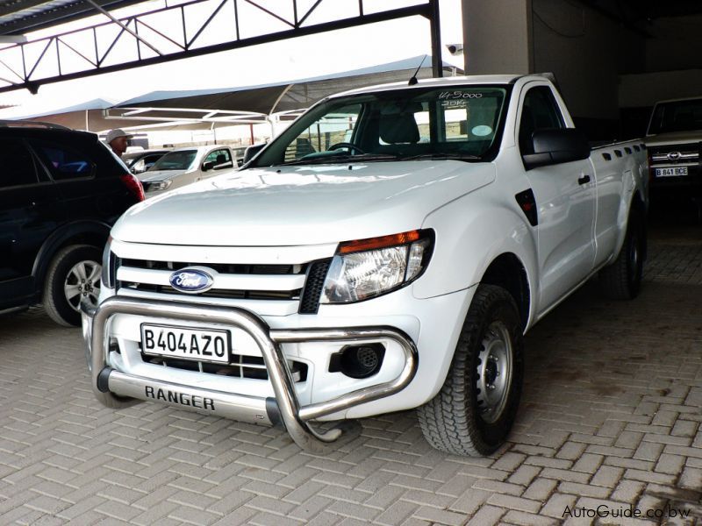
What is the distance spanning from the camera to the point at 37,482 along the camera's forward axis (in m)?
3.33

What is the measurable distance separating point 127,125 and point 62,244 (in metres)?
19.4

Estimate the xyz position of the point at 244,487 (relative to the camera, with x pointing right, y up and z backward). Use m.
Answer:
(-0.46, -0.96, -3.16)

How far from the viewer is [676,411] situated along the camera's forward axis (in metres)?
3.71

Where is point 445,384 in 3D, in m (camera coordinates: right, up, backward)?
(0.38, -0.49, -2.95)

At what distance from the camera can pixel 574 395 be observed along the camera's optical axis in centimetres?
401

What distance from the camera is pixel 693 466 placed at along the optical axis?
3080 millimetres

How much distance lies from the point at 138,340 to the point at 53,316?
3369 millimetres

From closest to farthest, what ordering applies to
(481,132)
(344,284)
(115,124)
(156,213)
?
(344,284) → (156,213) → (481,132) → (115,124)

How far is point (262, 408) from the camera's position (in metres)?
2.73

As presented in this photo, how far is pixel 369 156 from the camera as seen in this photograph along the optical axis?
398 centimetres

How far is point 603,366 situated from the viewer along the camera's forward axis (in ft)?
14.7

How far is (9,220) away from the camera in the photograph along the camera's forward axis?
5.63 m

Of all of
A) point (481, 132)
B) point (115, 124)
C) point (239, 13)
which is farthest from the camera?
point (115, 124)

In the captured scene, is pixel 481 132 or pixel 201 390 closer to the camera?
pixel 201 390

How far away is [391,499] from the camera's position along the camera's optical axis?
2.97 m

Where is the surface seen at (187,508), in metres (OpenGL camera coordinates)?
(-0.67, -1.00, -2.99)

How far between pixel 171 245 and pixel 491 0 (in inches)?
348

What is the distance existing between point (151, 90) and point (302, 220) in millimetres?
18815

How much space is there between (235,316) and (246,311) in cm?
5

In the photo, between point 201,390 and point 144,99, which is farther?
point 144,99

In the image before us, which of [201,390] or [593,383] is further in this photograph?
[593,383]

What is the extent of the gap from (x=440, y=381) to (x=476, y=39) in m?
8.77
